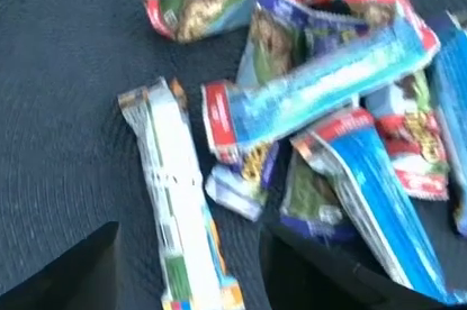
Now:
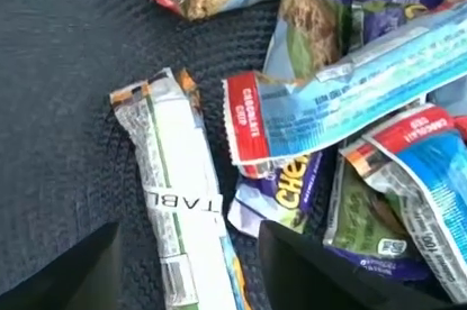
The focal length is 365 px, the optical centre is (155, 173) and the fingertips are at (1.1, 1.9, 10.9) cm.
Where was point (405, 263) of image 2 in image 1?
[341, 227]
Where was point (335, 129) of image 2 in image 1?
[284, 123]
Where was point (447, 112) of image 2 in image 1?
[371, 112]
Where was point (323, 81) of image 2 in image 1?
[271, 89]
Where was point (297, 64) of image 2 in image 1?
[260, 75]
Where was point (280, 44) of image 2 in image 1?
[249, 60]
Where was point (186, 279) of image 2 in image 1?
[175, 237]
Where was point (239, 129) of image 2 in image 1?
[213, 123]
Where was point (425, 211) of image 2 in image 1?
[350, 185]
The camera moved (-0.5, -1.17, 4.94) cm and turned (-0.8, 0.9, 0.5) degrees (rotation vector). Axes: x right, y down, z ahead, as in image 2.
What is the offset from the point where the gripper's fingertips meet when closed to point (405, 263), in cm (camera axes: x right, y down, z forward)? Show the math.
Same point in image 1: (341, 227)
Lens distortion: small
With the camera's turn undone = (341, 227) rotated by (0.8, -0.9, -0.5) degrees = (334, 220)
Disparity in x = 334 - 405 = -71 px
Pixels from centre = 334 - 155 = 179 px
Depth = (focal length · move right - pixels from centre · move ahead) / disparity = (365 · (-0.5) - 179 · 4.94) / (-71) = (-182.5 - 884.26) / (-71) = -1066.76 / (-71) = 15.0 cm
Right of the camera ≈ 10.4 cm
Down from the camera ≈ 3.8 cm
From the fingertips = (right, down, depth) - fingertips = (10.4, 3.8, 15.0) - (1.1, 1.9, 10.9) = (9.3, 1.9, 4.1) cm
Would closing now pinch that exact spot? no
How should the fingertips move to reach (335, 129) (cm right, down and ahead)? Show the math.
Same point in image 1: (284, 123)
Lens distortion: small
With the camera's turn undone = (284, 123) rotated by (0.8, -0.9, -0.5) degrees = (277, 117)
Disparity in x = 277 - 335 = -58 px
Pixels from centre = 277 - 155 = 122 px
Depth = (focal length · move right - pixels from centre · move ahead) / disparity = (365 · (-0.5) - 122 · 4.94) / (-58) = (-182.5 - 602.68) / (-58) = -785.18 / (-58) = 13.5 cm
Right of the camera = (x - centre x) · depth / focal length = (335 - 155) · 13.5 / 365 = 6.7 cm
Down from the camera = (y - centre y) · depth / focal length = (129 - 173) · 13.5 / 365 = -1.6 cm
From the fingertips = (right, down, depth) - fingertips = (6.7, -1.6, 13.5) - (1.1, 1.9, 10.9) = (5.6, -3.5, 2.6) cm
Would closing now pinch that exact spot? no
